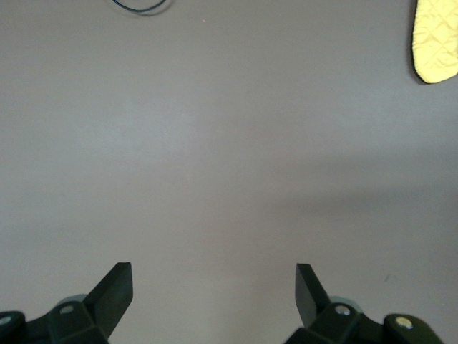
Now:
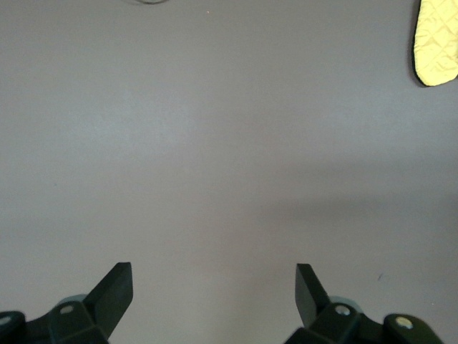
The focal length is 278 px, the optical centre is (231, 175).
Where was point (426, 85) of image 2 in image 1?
[426, 83]
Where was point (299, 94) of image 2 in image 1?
[297, 98]
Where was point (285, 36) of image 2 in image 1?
[281, 40]
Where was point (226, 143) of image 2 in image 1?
[226, 149]
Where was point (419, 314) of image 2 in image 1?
[428, 315]
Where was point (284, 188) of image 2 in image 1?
[286, 191]
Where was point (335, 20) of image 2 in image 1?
[331, 21]
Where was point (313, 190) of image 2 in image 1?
[315, 192]
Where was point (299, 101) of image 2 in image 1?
[298, 104]
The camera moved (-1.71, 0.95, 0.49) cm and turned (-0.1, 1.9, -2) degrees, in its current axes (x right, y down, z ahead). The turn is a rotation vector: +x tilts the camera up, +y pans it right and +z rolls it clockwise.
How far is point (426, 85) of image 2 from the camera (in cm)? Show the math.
Match in image 1: (426, 83)
Lens distortion: small
Without the rotation = (426, 83) rotated by (0.1, -1.9, 2) degrees = (416, 91)
Parallax in x = 416 - 426 = -10 px
Pixels from centre = 416 - 231 = 185 px
Depth = (focal length * move right - pixels from centre * move ahead) / parallax = (278 * (-1.71) - 185 * 0.49) / (-10) = (-475.38 - 90.65) / (-10) = -566.03 / (-10) = 56.6 cm
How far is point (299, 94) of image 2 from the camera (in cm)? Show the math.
Match in image 1: (297, 98)
Lens distortion: small
Without the rotation = (297, 98) rotated by (0.1, -1.9, 2) degrees = (290, 100)
Parallax in x = 290 - 299 = -9 px, too small to triangulate
Depth: about 57.6 cm
